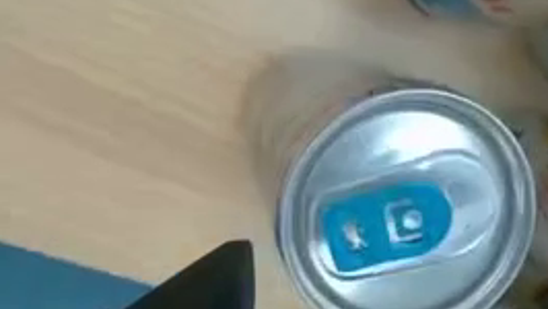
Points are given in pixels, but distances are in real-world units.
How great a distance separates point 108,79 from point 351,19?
91 millimetres

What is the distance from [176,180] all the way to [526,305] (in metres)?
0.136

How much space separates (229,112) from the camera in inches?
10.02

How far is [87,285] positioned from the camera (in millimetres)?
270

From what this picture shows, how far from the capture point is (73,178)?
0.831ft

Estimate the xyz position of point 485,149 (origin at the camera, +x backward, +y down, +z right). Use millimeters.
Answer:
(-131, -1, 43)

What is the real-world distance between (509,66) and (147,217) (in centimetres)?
15.3

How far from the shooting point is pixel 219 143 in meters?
0.256

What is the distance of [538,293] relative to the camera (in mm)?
227

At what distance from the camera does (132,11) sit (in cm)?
24.5

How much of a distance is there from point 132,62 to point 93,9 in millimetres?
22

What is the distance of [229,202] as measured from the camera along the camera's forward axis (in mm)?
261

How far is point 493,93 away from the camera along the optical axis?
0.858 ft

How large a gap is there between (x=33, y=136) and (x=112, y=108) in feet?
0.093

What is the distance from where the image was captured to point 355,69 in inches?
10.08

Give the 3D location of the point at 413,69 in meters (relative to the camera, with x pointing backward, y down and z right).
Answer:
(-0.257, -0.034, 0.055)

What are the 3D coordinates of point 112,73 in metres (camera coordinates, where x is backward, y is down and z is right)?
(-0.248, -0.029, -0.056)

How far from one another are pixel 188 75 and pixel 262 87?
0.027 m
